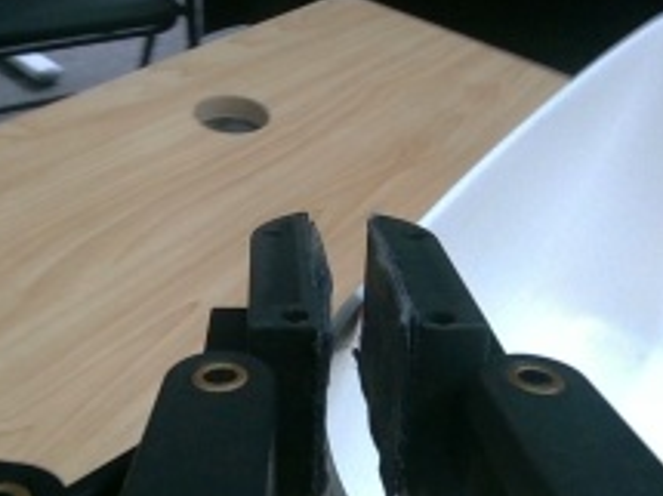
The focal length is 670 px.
- As seen in the photo, which lies farther from the camera: point [377, 149] or point [155, 244]?
- point [377, 149]
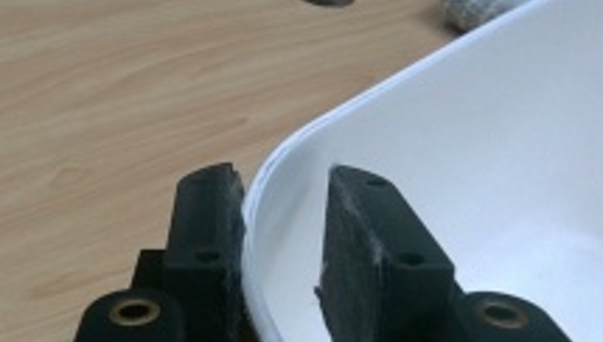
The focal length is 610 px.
- As seen in the photo, which lies farther from the camera: point [214, 144] or point [144, 295]?
- point [214, 144]
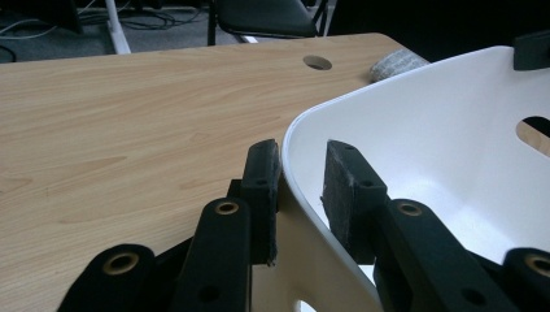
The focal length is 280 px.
- As seen in the photo, which lies farther from the camera: point [51, 17] or point [536, 181]?
- point [51, 17]
